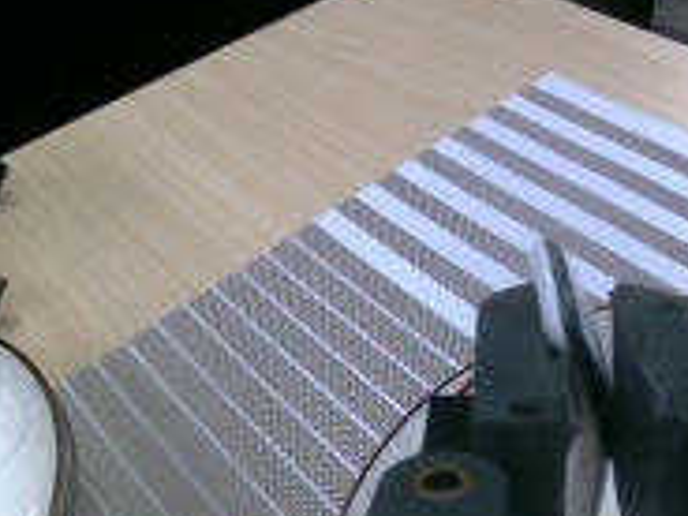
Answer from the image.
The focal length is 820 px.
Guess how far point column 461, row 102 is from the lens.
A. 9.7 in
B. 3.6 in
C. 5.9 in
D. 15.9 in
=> D
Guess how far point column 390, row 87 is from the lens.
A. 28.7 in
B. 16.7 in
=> B
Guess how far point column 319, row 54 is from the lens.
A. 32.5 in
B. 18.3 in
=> B
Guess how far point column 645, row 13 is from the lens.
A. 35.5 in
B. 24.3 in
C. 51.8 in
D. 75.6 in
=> C
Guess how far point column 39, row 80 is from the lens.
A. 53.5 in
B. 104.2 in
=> A
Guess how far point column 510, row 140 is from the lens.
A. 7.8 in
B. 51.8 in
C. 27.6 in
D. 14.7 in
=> D
